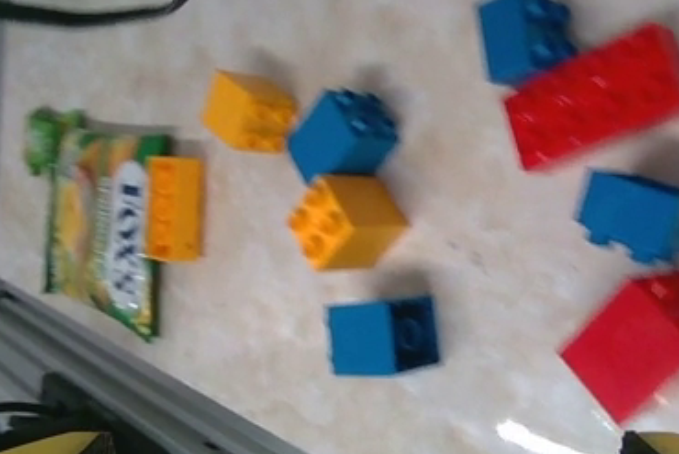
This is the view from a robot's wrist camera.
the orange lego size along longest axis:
0.064 m
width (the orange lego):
0.036 m
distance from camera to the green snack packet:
0.494 m
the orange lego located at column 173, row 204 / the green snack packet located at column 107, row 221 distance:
0.079 m
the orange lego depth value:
0.442 m
